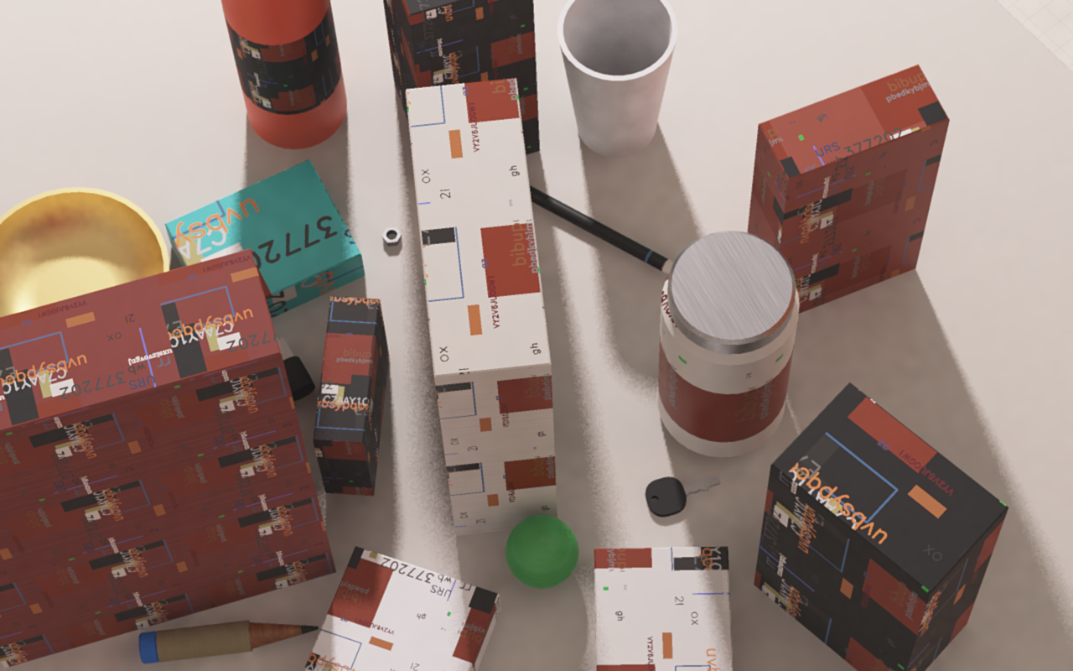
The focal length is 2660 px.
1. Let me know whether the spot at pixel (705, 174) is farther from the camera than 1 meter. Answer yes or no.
yes
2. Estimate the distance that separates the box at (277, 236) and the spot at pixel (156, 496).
0.26 meters
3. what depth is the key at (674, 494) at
1.47 meters
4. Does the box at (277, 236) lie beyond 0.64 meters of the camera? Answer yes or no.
yes
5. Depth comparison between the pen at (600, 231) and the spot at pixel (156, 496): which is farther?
the pen at (600, 231)
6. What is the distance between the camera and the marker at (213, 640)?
1.43 meters
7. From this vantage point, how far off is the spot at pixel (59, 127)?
1.59 meters
